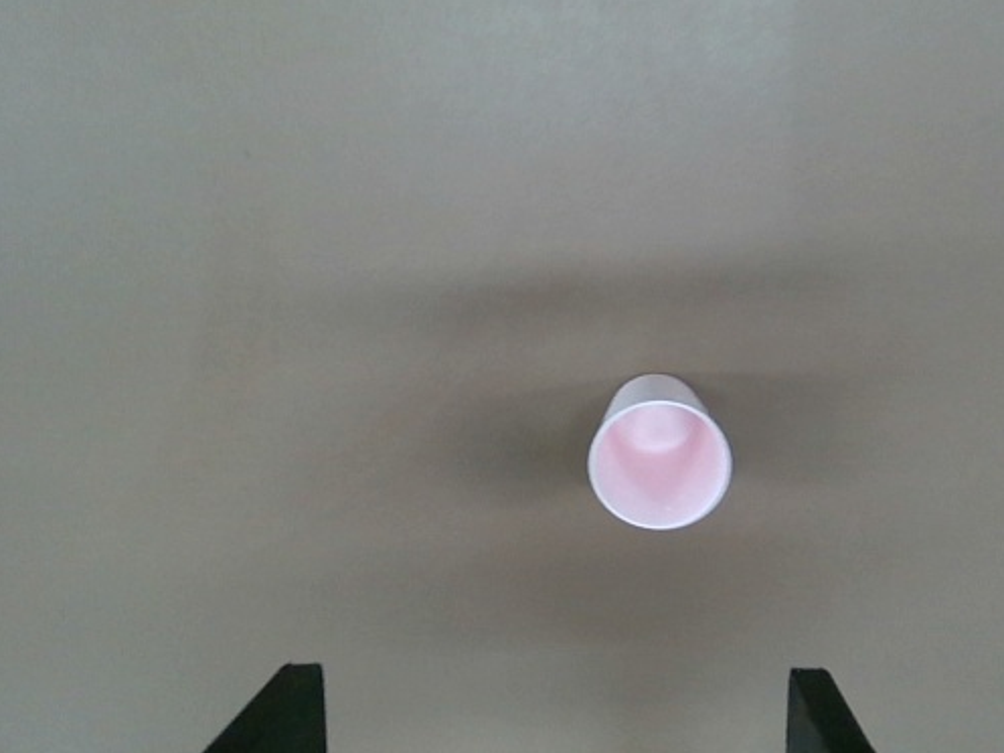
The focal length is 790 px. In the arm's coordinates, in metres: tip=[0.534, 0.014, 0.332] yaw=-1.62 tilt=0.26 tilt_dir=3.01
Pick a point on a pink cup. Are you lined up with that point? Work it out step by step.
Pink cup: at (658, 452)
Spot straight below the gripper: (603, 301)
Error right in the image ≈ 0.034 m
Error up in the image ≈ -0.098 m
Image right, in the arm's axes = (cos(yaw), sin(yaw)) = (cos(-1.62), sin(-1.62)) = (-0.049, -0.999)
Image up, in the arm's axes = (-sin(yaw), cos(yaw)) = (0.999, -0.049)
Move = error right · image right + error up · image up = 0.034 · (-0.049, -0.999) + (-0.098) · (0.999, -0.049) = (-0.100, -0.029) m
Target = tip + move = (0.534, 0.014) + (-0.100, -0.029) = (0.434, -0.015) m
Length of the move = √((-0.100)² + (-0.029)²) = 0.104 m
Lined up (within 0.02 m)? 0.104 ≥ 0.02, so no
